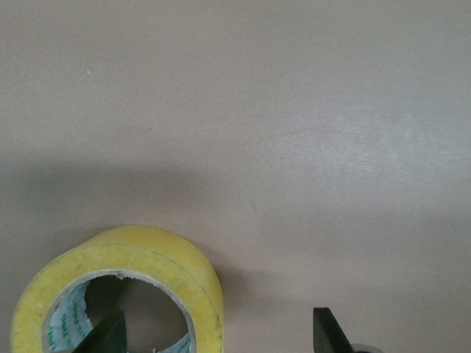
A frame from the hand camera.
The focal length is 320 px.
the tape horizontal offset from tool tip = 0.085 meters left
